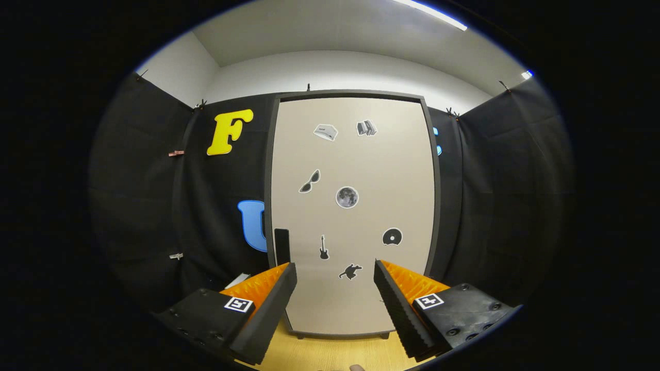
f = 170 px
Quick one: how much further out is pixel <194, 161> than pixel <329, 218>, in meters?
0.412 m
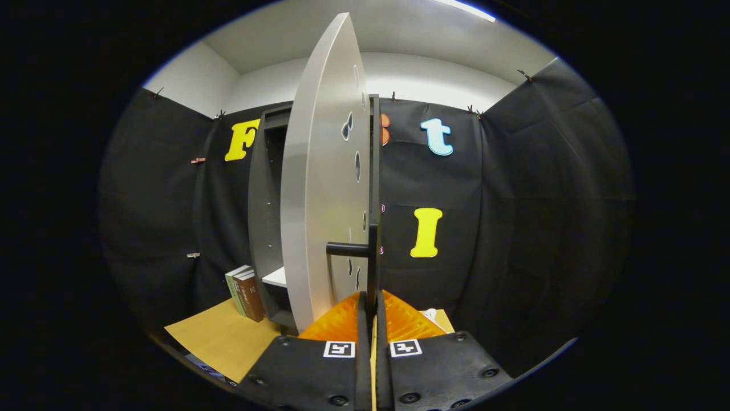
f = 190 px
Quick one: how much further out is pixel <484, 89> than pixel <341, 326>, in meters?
0.803 m
